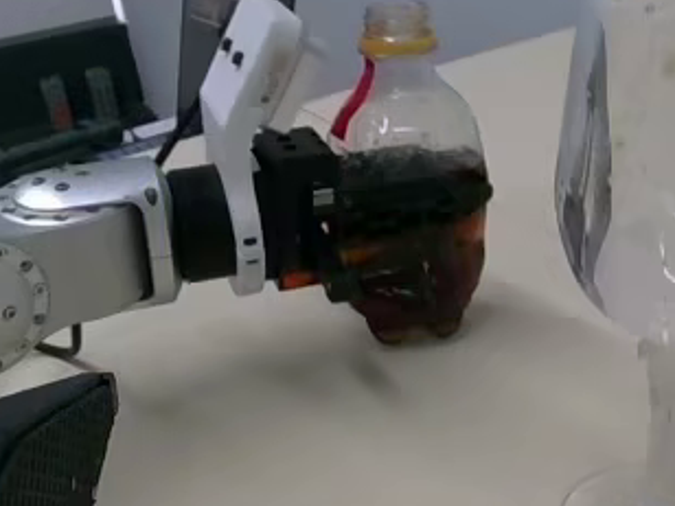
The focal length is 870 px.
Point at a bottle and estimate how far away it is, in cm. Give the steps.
Location: (415, 165)
Opposite edges: (400, 5), (424, 333)
Size in the image = sqrt((424 - 400)**2 + (333 - 5)**2) = 329 px
Real size ~ 15.0 cm
Distance from the camera = focal length * real size / size in the image = 870 * 15.0 / 329 = 39.7 cm
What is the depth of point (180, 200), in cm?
35.9
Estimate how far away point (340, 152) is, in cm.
38.0
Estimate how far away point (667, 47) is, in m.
0.194
